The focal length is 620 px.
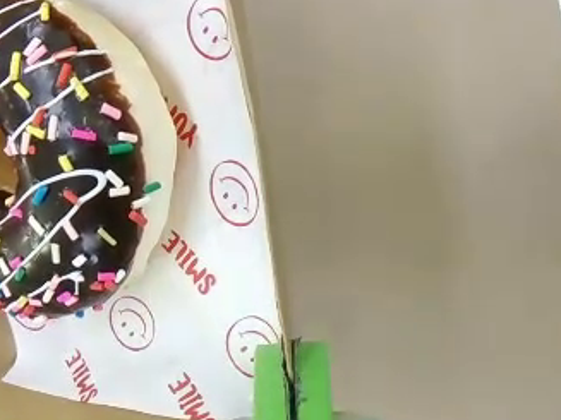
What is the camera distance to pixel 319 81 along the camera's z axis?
0.415 m

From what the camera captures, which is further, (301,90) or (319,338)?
(319,338)

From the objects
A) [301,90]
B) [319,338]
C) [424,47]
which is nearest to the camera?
[424,47]

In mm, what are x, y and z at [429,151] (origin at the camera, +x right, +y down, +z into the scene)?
(99, -39, 404)

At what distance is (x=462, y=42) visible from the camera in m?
0.382

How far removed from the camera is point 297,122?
42.6 centimetres

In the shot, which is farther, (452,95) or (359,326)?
(359,326)

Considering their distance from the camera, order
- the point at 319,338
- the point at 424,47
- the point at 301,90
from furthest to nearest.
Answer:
the point at 319,338
the point at 301,90
the point at 424,47

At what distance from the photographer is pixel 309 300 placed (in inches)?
17.79

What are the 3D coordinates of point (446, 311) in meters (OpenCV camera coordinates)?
(0.117, 0.072, 0.423)

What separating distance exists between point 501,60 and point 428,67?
0.161 feet

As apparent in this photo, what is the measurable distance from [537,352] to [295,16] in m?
0.291

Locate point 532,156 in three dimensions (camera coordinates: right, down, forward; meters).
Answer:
(0.166, -0.034, 0.384)

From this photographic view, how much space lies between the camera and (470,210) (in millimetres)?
404

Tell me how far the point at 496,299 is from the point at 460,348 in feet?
0.150

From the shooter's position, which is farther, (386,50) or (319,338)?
(319,338)

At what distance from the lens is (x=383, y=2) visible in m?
0.391

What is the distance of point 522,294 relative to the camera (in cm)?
40.5

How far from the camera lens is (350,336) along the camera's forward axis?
1.472 ft

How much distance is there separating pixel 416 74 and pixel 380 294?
0.509ft

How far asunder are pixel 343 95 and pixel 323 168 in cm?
5.3

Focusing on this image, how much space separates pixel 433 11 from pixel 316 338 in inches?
9.79

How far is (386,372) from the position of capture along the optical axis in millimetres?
447
